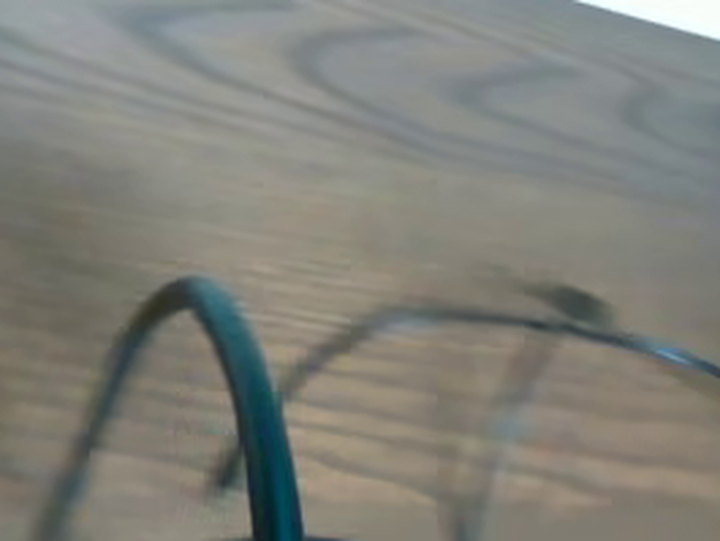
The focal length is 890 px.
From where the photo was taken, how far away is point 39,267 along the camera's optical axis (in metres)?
0.374

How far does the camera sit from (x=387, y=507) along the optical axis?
402 mm

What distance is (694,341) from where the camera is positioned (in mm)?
545

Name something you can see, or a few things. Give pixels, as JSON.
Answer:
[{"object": "black cable", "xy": [262, 455]}]

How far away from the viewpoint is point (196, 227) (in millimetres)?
420

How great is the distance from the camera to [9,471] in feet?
1.085

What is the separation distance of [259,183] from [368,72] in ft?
0.372

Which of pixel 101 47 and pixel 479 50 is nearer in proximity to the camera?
pixel 101 47

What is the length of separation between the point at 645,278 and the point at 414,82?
7.13 inches

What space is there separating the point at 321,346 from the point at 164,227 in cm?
9.4

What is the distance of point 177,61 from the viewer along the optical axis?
0.459m

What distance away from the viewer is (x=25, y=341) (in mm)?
357

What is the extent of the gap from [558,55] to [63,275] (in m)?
0.373

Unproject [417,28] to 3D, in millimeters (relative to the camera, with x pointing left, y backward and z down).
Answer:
(-33, -554, -147)

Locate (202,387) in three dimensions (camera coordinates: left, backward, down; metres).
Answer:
(0.071, -0.385, 0.052)

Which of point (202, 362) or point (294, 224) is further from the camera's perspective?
point (294, 224)

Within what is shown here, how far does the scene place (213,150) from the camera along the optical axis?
44.4 centimetres

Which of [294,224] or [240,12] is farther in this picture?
[240,12]
